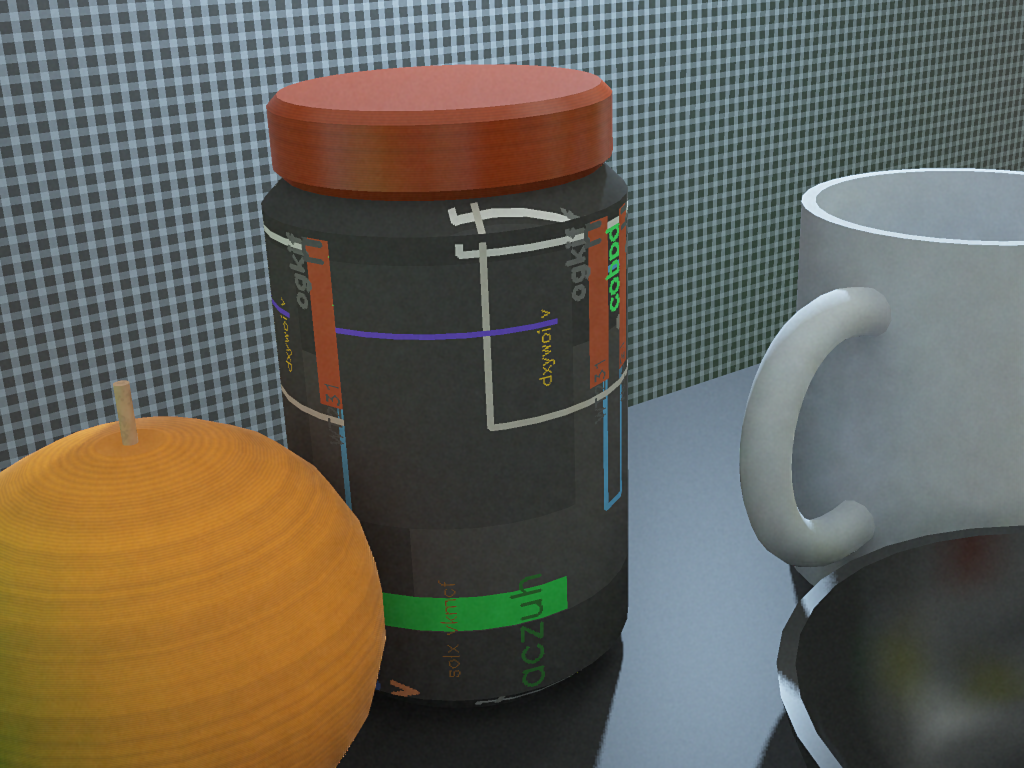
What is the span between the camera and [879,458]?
10.32 inches

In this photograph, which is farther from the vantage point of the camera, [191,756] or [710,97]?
[710,97]

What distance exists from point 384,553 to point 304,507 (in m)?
0.036

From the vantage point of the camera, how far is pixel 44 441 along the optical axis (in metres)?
0.594

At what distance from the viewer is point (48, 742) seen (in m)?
0.177

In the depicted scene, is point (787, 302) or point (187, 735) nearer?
point (187, 735)

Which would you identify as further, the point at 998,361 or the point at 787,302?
the point at 787,302

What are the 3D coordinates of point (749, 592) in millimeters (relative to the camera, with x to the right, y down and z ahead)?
(54, 48, 286)

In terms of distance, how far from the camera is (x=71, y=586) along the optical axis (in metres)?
0.179

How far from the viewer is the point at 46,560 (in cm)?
18.1

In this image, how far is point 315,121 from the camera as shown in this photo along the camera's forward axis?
211 millimetres

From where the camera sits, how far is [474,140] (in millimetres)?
206

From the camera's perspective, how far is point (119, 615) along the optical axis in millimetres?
177

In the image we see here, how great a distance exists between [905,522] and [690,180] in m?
0.562

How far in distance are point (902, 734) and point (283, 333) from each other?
133mm

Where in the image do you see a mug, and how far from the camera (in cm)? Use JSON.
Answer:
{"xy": [904, 375], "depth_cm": 25.3}

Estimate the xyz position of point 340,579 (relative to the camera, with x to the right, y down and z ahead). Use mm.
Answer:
(-27, 31, 198)

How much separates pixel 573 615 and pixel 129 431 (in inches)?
3.65
